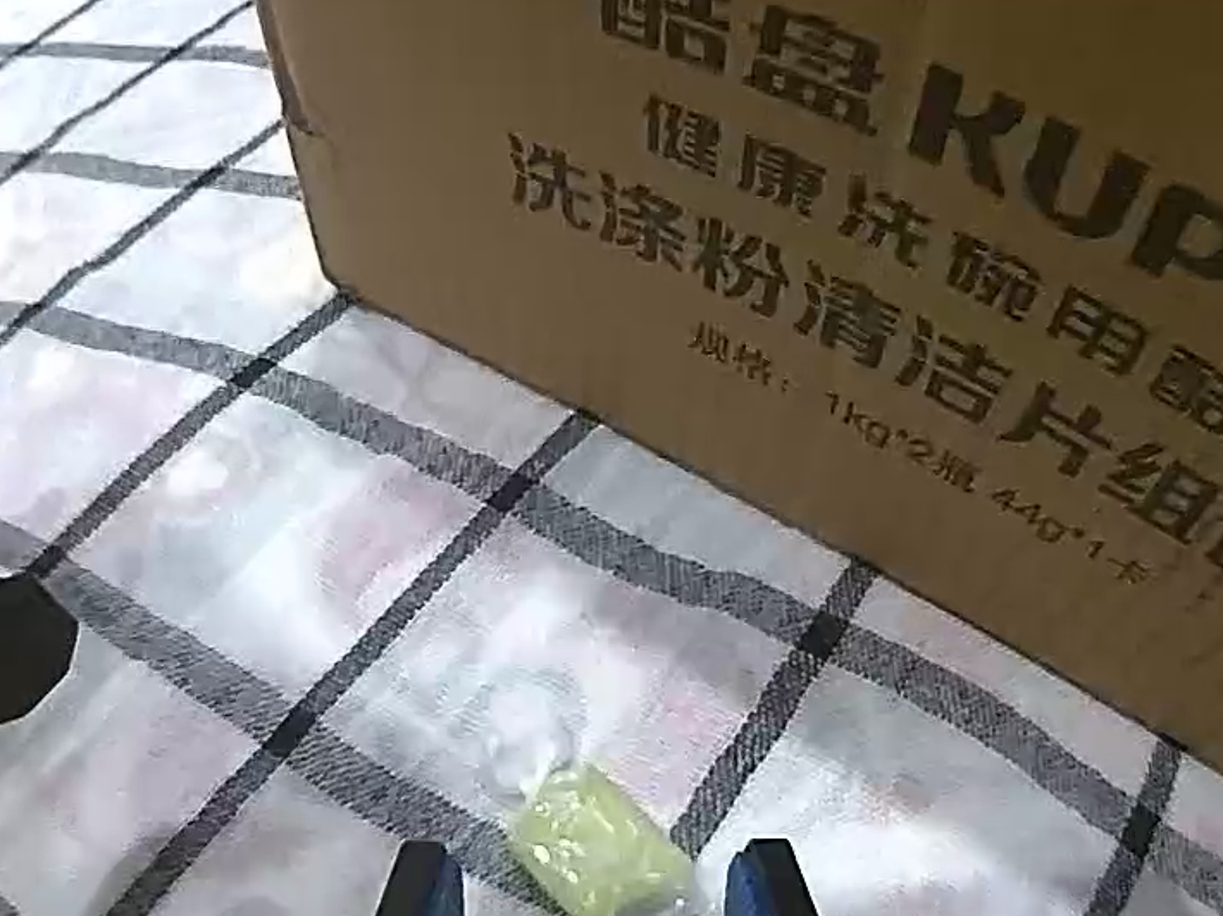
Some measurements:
Query: If the image were mistakenly rotated a full 360 degrees, which side of centre would the large cardboard box located at <955, 16> land on, right or left?
Result: Right.
Query: If the wrist turned the camera away from the large cardboard box located at <955, 16>, would it be turning left or right?
Result: Left.
